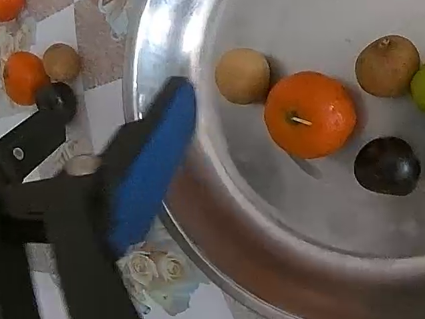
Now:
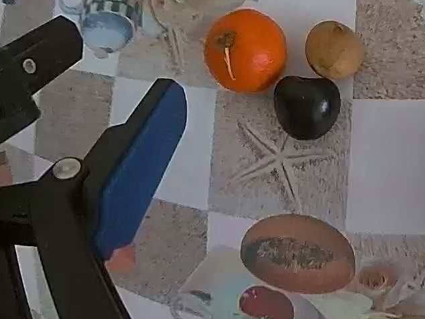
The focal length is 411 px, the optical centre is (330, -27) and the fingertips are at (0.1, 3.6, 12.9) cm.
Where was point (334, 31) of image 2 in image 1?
[52, 48]
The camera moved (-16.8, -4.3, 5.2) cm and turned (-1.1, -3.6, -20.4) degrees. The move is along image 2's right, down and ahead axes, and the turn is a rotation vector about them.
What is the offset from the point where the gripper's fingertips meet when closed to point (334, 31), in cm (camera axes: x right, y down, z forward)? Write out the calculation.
Match in image 1: (52, 48)
Lens distortion: too large to triangulate
Estimated depth ~ 17.2 cm
Right of the camera = (x - centre x) * depth / focal length = (334 - 330) * 17.2 / 411 = 0.2 cm
Down from the camera = (y - centre y) * depth / focal length = (31 - (-27)) * 17.2 / 411 = 2.4 cm
Offset = (right, down, depth) - fingertips = (0.2, 2.4, 17.2) - (0.1, 3.6, 12.9) = (0.1, -1.2, 4.3) cm
Between the fingers? no
